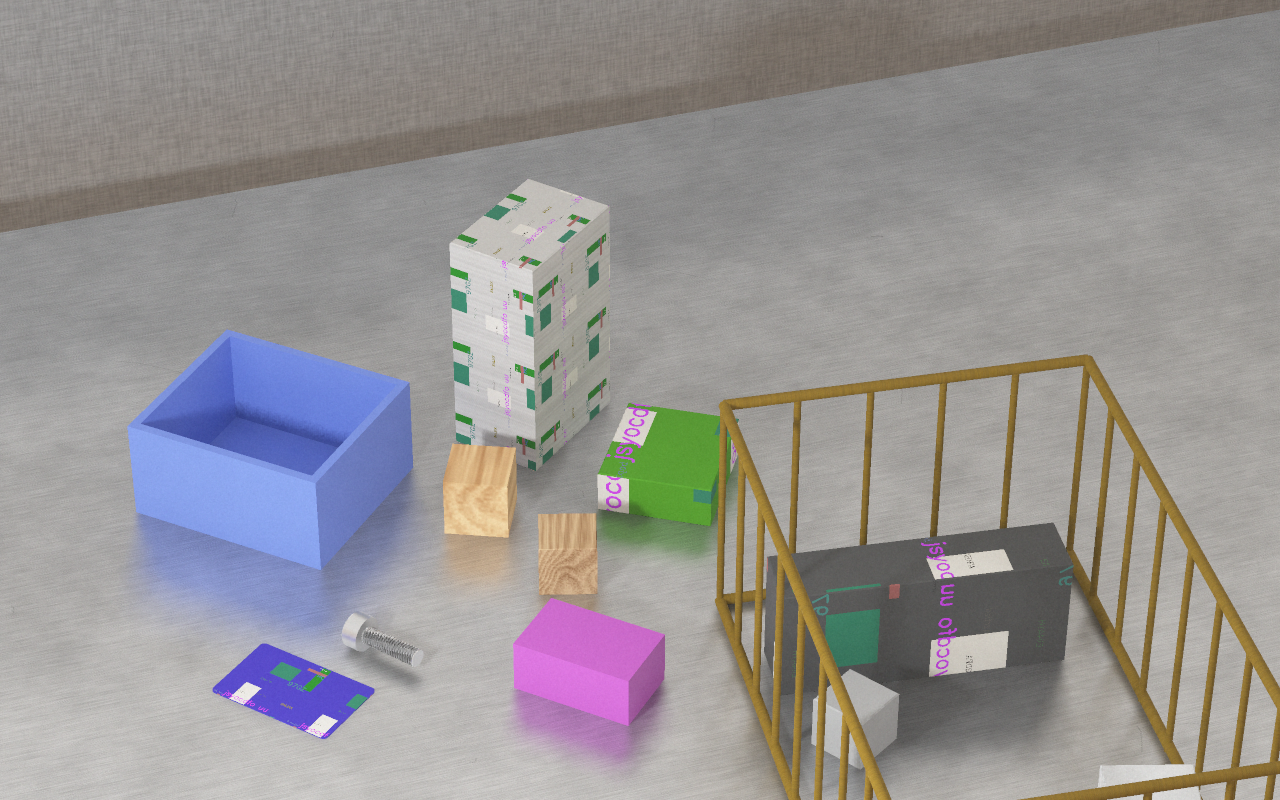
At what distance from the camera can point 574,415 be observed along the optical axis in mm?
2316

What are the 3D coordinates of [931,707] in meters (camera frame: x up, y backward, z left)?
(-0.187, -2.100, -0.177)

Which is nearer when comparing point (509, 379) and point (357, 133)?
point (509, 379)

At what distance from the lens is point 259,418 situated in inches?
91.65

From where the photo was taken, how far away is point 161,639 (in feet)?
7.056

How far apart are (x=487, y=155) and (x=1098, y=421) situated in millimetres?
545

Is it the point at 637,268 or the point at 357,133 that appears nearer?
the point at 637,268

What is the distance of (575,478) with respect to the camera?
2.287 meters

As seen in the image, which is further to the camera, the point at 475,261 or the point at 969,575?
the point at 475,261

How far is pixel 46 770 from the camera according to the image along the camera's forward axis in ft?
6.731

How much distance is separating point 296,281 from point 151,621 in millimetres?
388

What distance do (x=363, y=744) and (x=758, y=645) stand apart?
0.244 m

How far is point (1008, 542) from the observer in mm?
2109

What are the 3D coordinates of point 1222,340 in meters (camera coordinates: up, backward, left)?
(0.042, -2.420, -0.407)

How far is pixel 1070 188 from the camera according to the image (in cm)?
258.2

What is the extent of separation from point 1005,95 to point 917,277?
0.885ft

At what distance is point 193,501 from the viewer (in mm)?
2226
